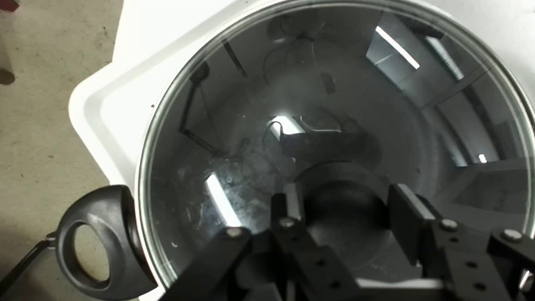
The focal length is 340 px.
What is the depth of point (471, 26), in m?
0.292
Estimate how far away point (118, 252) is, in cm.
25.4
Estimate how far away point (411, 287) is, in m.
0.097
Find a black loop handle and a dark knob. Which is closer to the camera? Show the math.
Black loop handle: pixel (123, 250), depth ≈ 25.3 cm
Dark knob: pixel (346, 213), depth ≈ 16.6 cm
Compare the depths: 16.6 < 25.3
Closer to the camera: dark knob
